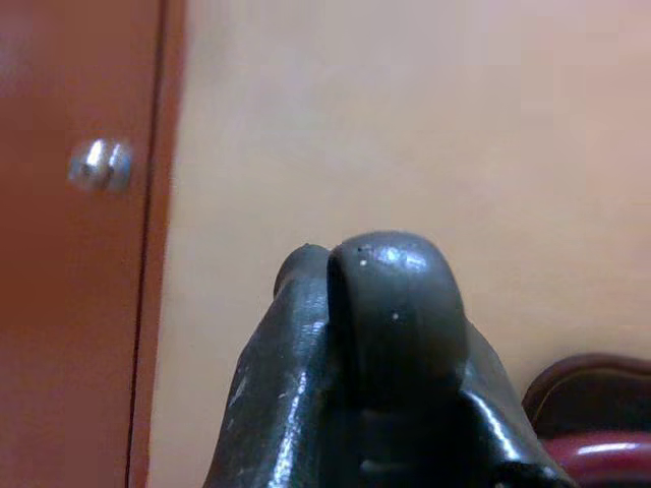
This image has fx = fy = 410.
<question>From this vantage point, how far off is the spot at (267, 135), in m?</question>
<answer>0.478 meters</answer>
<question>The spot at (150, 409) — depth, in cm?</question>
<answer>63.0 centimeters</answer>
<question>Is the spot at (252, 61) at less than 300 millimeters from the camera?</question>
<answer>nope</answer>
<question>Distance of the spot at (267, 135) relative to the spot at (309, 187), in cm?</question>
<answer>7.8 centimeters</answer>
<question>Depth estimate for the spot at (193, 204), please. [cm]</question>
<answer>52.7 centimeters</answer>
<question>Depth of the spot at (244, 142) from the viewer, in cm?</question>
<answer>48.7 centimeters</answer>
